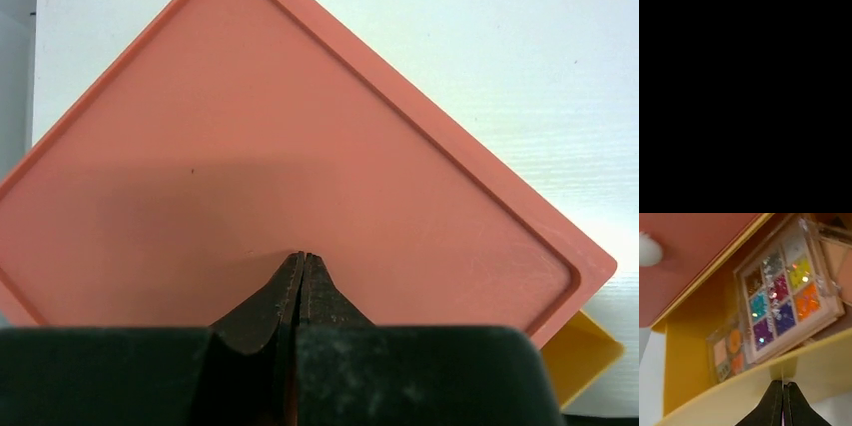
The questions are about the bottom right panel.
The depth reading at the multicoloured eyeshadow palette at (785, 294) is 184 mm.
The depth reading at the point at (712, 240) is 171 mm.
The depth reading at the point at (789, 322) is 176 mm.
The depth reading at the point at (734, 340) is 246 mm.
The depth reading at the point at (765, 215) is 154 mm.
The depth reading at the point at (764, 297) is 201 mm.
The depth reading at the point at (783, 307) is 183 mm.
